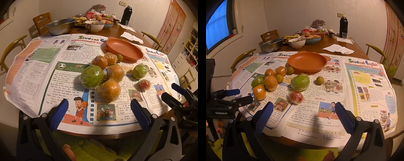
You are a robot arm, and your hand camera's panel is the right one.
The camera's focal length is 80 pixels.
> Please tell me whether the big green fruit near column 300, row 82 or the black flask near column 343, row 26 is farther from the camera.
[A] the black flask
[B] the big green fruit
[A]
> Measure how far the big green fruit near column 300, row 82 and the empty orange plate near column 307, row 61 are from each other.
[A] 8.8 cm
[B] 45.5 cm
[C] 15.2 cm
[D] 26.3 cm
[C]
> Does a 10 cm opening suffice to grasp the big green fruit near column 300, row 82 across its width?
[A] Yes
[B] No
[A]
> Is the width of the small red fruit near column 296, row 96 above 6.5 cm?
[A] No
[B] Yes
[A]
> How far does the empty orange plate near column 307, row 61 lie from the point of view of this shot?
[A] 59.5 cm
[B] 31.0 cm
[B]
